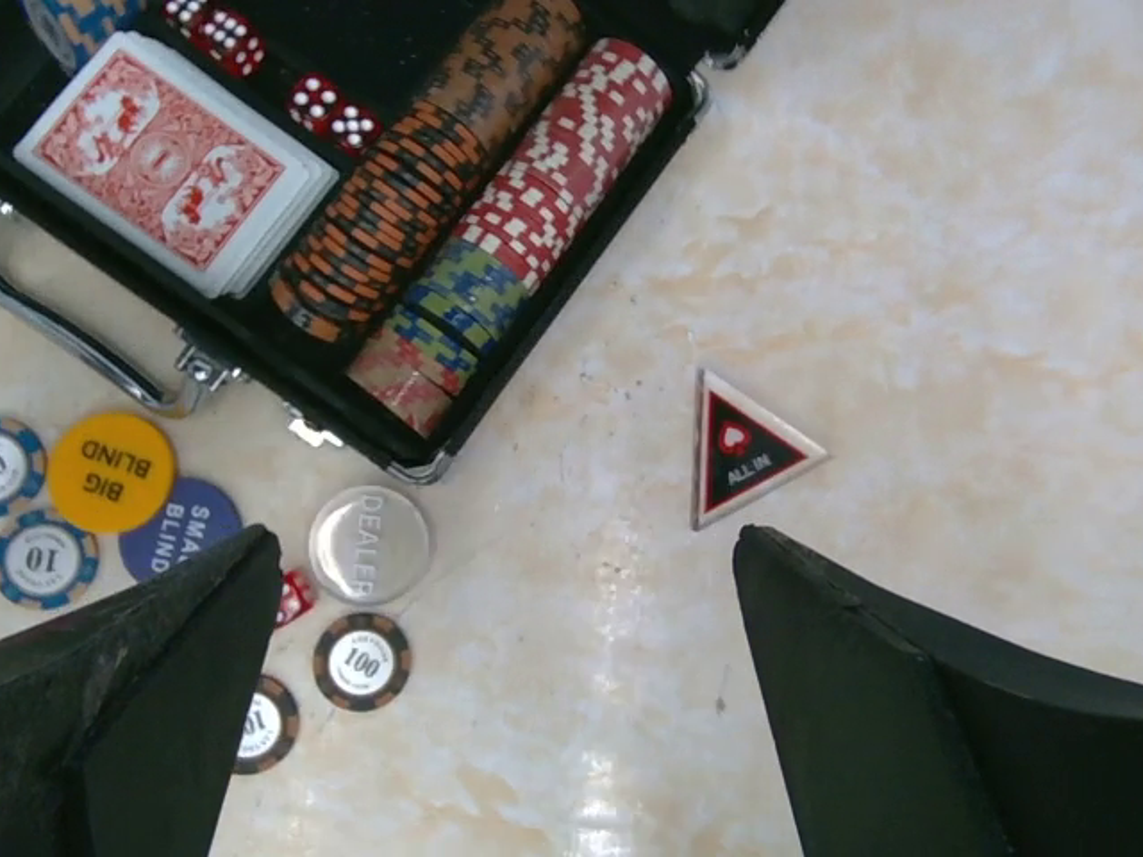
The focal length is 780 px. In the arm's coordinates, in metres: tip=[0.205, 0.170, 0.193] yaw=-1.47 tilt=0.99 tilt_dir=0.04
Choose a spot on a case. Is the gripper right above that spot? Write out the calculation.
Case: pixel (370, 43)
Going straight down, the gripper lands at: (478, 533)
Error right in the image ≈ -0.050 m
Error up in the image ≈ 0.206 m
Image right, in the arm's axes = (cos(yaw), sin(yaw)) = (cos(-1.47), sin(-1.47)) = (0.101, -0.995)
Image up, in the arm's axes = (-sin(yaw), cos(yaw)) = (0.995, 0.101)
Move = error right × image right + error up × image up = -0.050 × (0.101, -0.995) + 0.206 × (0.995, 0.101) = (0.200, 0.071) m
Goal = tip + move = (0.205, 0.170) + (0.200, 0.071) = (0.405, 0.241) m
Distance to move = √(0.200² + 0.071²) = 0.212 m
Lined up (within 0.02 m)? 0.212 ≥ 0.02, so no
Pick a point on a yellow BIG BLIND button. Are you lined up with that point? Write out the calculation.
Yellow BIG BLIND button: pixel (111, 468)
Going straight down, the gripper lands at: (478, 533)
Error right in the image ≈ -0.147 m
Error up in the image ≈ 0.025 m
Image right, in the arm's axes = (cos(yaw), sin(yaw)) = (cos(-1.47), sin(-1.47)) = (0.101, -0.995)
Image up, in the arm's axes = (-sin(yaw), cos(yaw)) = (0.995, 0.101)
Move = error right × image right + error up × image up = -0.147 × (0.101, -0.995) + 0.025 × (0.995, 0.101) = (0.010, 0.149) m
Goal = tip + move = (0.205, 0.170) + (0.010, 0.149) = (0.215, 0.319) m
Distance to move = √(0.010² + 0.149²) = 0.149 m
Lined up (within 0.02 m)? 0.149 ≥ 0.02, so no
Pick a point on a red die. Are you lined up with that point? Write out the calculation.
Red die: pixel (227, 40)
Going straight down, the gripper lands at: (478, 533)
Error right in the image ≈ -0.104 m
Error up in the image ≈ 0.193 m
Image right, in the arm's axes = (cos(yaw), sin(yaw)) = (cos(-1.47), sin(-1.47)) = (0.101, -0.995)
Image up, in the arm's axes = (-sin(yaw), cos(yaw)) = (0.995, 0.101)
Move = error right × image right + error up × image up = -0.104 × (0.101, -0.995) + 0.193 × (0.995, 0.101) = (0.182, 0.123) m
Goal = tip + move = (0.205, 0.170) + (0.182, 0.123) = (0.387, 0.293) m
Distance to move = √(0.182² + 0.123²) = 0.220 m
Lined up (within 0.02 m)? 0.220 ≥ 0.02, so no
